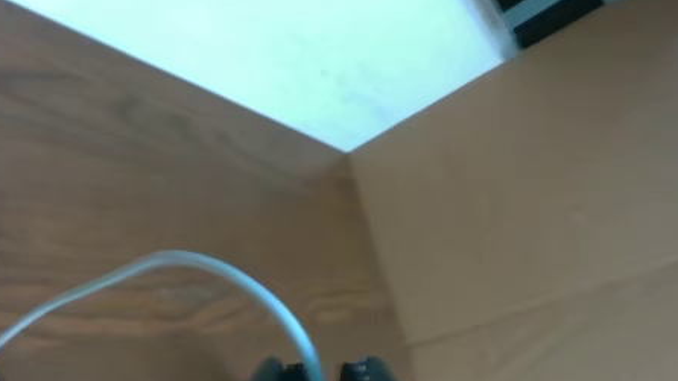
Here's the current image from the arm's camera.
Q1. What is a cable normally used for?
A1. Carrying power or signals

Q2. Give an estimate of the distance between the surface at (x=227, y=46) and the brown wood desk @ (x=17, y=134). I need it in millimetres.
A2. Straight line: 289 mm.

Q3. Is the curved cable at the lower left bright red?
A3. No, the curved cable is white or pale bluish-grey.

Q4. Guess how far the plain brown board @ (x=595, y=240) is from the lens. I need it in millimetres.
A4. 766 mm, roughly.

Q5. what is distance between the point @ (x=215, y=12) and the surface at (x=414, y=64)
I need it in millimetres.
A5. They're about 357 mm apart.

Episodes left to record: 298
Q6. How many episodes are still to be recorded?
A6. There are 298 episodes left to record.

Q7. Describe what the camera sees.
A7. The view is tilted and blurry, with a brown wood-grain surface on the left, a plain tan surface on the right and a bright white area at the top. A pale cable arches across the lower left, and two dark tips poke in at the bottom edge.

